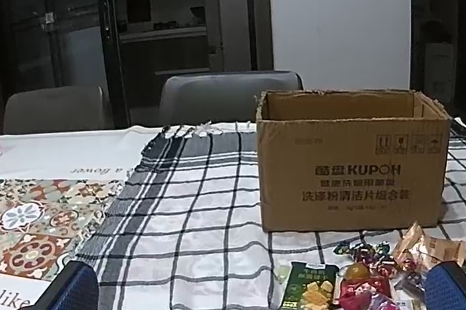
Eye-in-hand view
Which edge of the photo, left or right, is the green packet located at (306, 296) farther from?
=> Left
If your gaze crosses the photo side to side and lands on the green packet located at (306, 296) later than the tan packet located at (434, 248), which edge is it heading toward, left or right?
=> Left
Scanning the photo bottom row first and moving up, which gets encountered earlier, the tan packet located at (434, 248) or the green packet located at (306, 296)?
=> The green packet
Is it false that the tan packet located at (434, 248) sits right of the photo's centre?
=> No
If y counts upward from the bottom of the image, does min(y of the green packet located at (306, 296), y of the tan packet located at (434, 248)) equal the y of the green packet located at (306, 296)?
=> Yes
